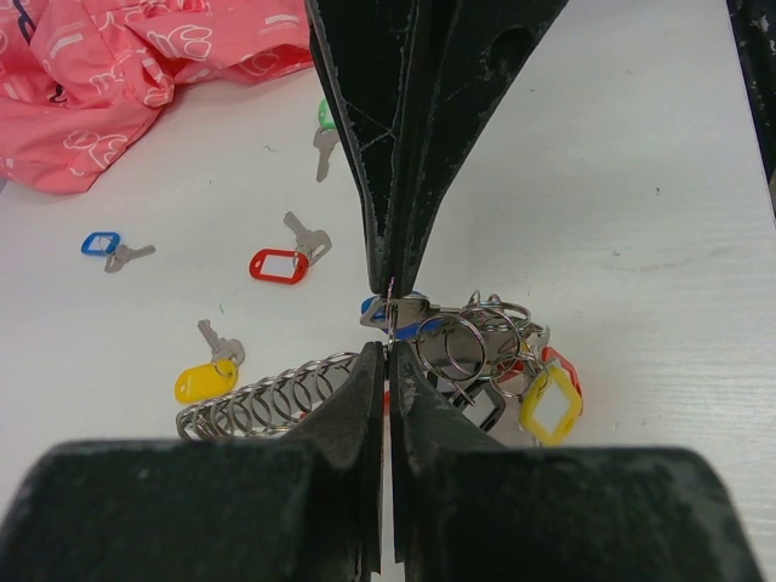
To grab the small blue-tagged key at (95, 247), should the gripper move toward the left or right side of the image?
[A] left
[B] right
Answer:
[A] left
Pushing the red-tagged key at (275, 266) away from the small blue-tagged key at (95, 247): left or right, camera view?
[A] left
[B] right
Answer:
[B] right
The pink cloth at (90, 67) lands on which side, right or left, if the image is flipped top-to-bottom?
[A] right
[B] left
Answer:
[B] left
